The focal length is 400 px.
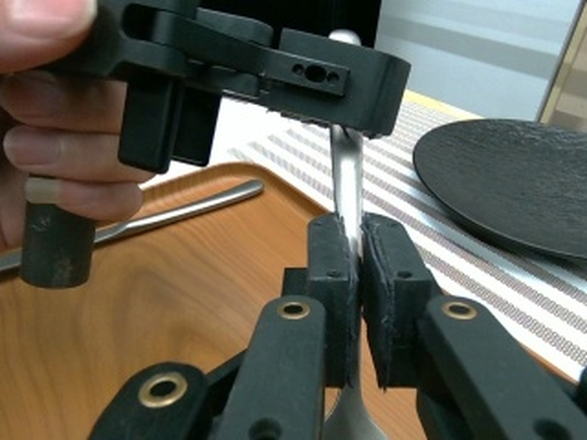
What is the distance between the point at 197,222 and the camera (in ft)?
0.937

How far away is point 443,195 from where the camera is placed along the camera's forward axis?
288 mm

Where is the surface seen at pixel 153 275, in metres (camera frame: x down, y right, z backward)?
(0.034, -0.084, -0.244)

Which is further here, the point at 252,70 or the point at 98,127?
the point at 98,127

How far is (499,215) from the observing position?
279 mm

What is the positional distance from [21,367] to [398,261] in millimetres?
199

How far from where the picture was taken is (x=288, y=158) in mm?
367

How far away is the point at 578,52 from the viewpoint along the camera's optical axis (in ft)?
3.718

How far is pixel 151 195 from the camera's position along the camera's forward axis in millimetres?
304

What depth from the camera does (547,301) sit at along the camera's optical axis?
0.750ft

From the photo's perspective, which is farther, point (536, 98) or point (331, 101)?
point (536, 98)

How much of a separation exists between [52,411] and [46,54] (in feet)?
0.498

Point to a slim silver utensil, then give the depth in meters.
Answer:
(347, 184), 0.116 meters

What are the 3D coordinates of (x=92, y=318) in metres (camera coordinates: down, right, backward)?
(0.052, -0.107, -0.219)

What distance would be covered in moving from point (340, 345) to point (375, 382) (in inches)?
4.95

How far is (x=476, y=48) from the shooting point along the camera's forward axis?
1.336 m

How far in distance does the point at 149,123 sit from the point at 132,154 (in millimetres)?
11

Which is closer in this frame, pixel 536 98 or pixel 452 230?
pixel 452 230
